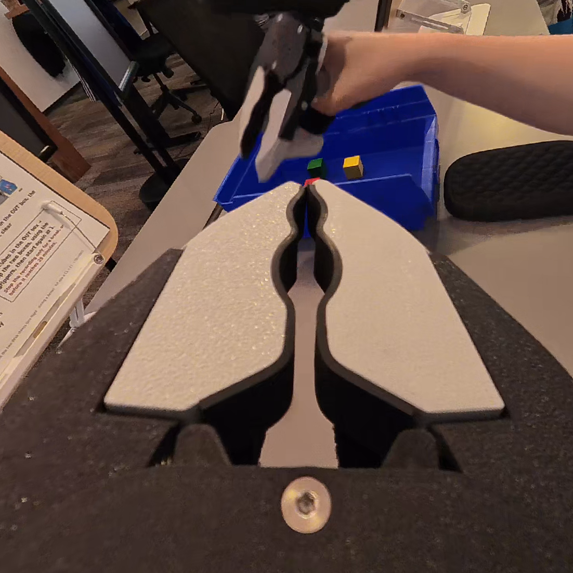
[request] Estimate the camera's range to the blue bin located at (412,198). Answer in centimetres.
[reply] The depth is 48.4 cm.
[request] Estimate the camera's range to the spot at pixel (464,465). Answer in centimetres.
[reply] About 6.2 cm.
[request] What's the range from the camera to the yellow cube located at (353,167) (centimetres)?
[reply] The yellow cube located at (353,167) sits about 62.6 cm away.
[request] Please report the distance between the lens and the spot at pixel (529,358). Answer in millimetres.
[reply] Estimated at 73 mm.
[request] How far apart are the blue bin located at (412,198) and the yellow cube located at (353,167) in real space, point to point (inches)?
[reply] They're about 6.7 in apart.
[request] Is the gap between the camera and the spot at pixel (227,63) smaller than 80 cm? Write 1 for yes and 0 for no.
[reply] 0
